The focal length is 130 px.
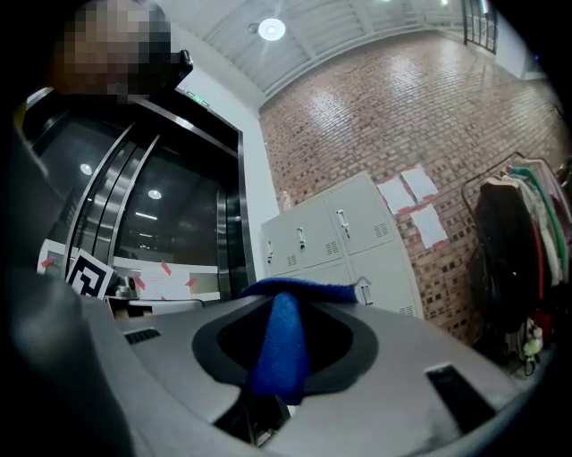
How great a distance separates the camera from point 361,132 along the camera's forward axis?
1.180 meters

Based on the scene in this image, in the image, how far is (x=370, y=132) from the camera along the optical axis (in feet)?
3.675

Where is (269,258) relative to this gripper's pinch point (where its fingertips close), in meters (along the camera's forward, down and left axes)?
(0.924, 0.189, 0.130)

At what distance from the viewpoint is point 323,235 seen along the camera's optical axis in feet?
2.685

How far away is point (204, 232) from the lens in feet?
3.145

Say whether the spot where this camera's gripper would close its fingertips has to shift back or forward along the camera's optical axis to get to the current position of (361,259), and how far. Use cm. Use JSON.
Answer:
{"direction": "forward", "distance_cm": 55.6}

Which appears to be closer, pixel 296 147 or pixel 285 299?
pixel 285 299

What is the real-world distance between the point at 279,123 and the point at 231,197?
1.840 metres

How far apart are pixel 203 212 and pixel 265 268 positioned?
0.691 metres

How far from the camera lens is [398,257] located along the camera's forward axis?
556 mm

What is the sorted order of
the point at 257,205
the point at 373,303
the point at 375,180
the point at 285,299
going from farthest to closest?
the point at 257,205, the point at 375,180, the point at 373,303, the point at 285,299

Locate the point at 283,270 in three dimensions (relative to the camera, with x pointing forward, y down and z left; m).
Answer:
(0.931, 0.309, 0.024)

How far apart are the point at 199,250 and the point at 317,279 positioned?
84.3 centimetres

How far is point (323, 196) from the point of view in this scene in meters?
0.866

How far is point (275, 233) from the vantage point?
1043mm

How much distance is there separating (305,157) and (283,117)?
1.237 metres

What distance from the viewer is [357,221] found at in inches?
28.13

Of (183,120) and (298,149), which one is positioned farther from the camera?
(298,149)

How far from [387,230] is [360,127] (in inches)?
51.86

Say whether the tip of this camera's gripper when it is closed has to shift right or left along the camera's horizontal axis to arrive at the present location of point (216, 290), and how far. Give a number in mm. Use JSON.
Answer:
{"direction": "left", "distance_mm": 501}

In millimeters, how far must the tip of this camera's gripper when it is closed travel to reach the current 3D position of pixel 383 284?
717

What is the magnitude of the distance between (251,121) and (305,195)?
2.025m

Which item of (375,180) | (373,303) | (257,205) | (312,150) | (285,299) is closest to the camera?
(285,299)

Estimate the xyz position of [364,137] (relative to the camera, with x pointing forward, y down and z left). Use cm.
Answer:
(115.9, -96.2, -81.8)

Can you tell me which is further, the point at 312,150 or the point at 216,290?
the point at 312,150

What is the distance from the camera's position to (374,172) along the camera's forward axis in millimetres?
1056

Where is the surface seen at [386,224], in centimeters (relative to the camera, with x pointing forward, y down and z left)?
(61.9, -1.6, -52.5)
